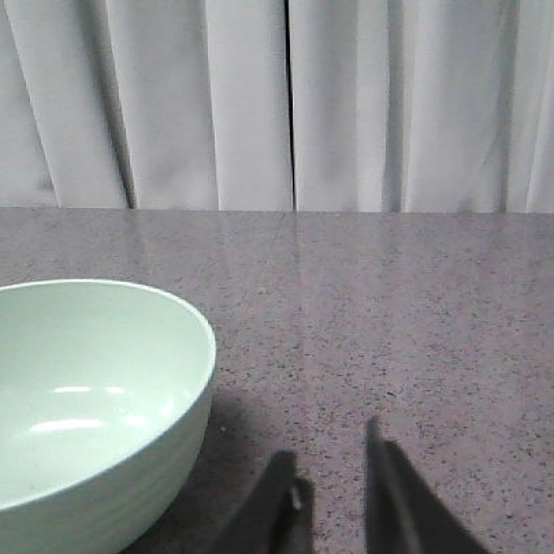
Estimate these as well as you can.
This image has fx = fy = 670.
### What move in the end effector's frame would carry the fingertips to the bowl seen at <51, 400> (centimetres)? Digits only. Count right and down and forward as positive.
-17.4, 12.8, 27.6

